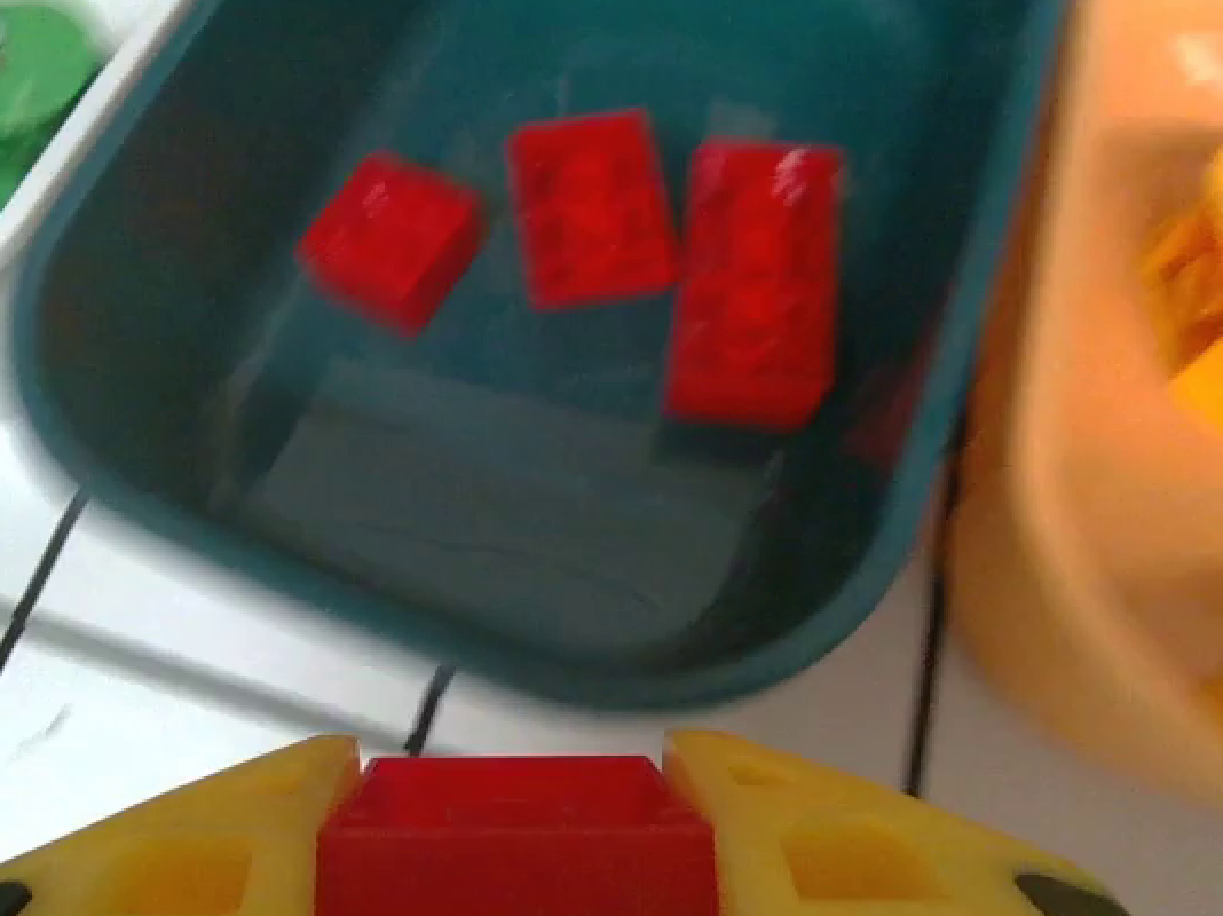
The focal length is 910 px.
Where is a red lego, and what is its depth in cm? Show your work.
Position in the image: (472, 875)
Edge pixels: (317, 877), (715, 877)
Size in pixels = 715 - 317 = 398 px
Physical size ≈ 2.9 cm
Distance from the camera = focal length · physical size / size in pixels = 910 · 2.9 / 398 = 6.6 cm
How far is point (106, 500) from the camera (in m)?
0.15
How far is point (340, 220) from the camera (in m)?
0.22
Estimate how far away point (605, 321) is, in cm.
22.6
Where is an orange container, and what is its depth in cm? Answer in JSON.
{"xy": [1127, 582], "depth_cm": 19.1}
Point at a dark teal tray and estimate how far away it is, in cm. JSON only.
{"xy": [477, 491], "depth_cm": 21.1}
